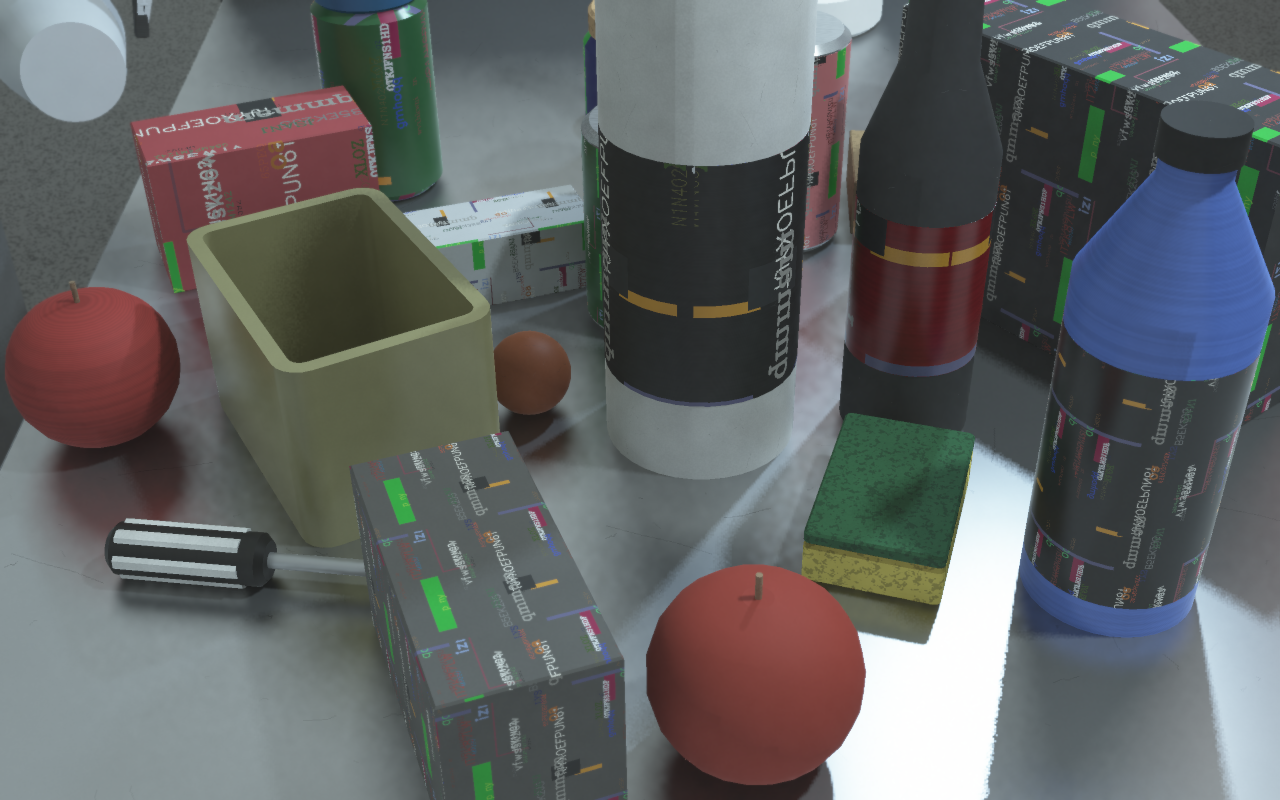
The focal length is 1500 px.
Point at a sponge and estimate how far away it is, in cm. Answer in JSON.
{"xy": [889, 508], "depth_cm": 61.5}
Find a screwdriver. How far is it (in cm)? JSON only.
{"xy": [207, 555], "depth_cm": 60.6}
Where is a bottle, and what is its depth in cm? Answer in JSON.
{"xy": [1150, 387], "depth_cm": 52.4}
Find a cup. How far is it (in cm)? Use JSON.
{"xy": [63, 55], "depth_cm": 83.9}
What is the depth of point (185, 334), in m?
0.781
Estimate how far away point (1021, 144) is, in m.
0.721
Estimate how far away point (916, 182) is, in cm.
61.7
